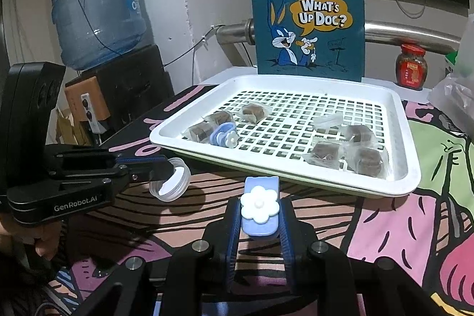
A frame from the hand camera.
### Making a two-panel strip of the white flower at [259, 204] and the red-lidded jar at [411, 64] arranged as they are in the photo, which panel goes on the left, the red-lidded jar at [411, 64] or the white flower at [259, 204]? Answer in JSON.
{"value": "the white flower"}

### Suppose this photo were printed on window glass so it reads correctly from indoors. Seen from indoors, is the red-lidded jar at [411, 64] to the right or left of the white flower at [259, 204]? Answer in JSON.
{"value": "right"}

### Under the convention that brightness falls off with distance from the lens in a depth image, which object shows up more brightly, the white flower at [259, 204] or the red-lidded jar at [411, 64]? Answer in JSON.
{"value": "the white flower"}

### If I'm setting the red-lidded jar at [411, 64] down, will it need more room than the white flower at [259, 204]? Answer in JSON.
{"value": "yes"}

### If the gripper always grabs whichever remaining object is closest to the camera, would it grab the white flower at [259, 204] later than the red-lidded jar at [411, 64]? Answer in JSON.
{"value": "no"}

